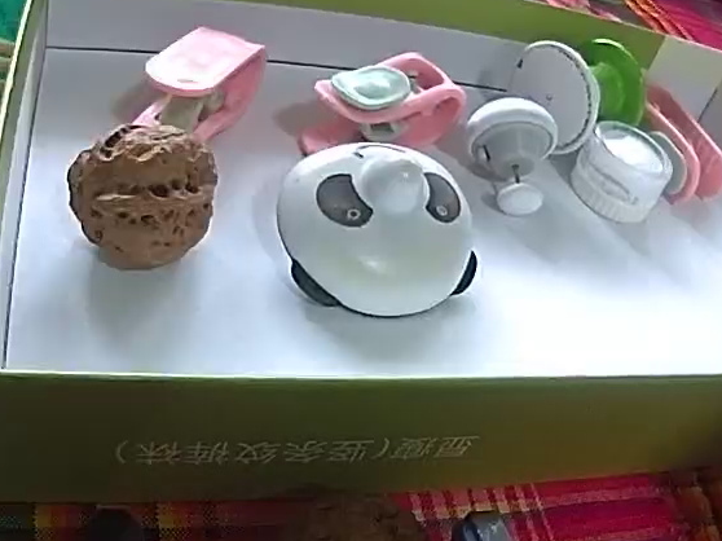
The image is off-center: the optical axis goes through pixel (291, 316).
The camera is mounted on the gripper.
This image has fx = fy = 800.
Hey, could you tell me where the walnut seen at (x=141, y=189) sits relative to the gripper camera? Give me x, y, z in cm, with the axes defined as x right, y down, z forward.
(-3.0, -2.7, 14.9)
Measured from the camera, what are the coordinates of the pink clip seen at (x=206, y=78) along x right, y down, z forward? Please use cm.
(-2.1, -5.8, 17.6)
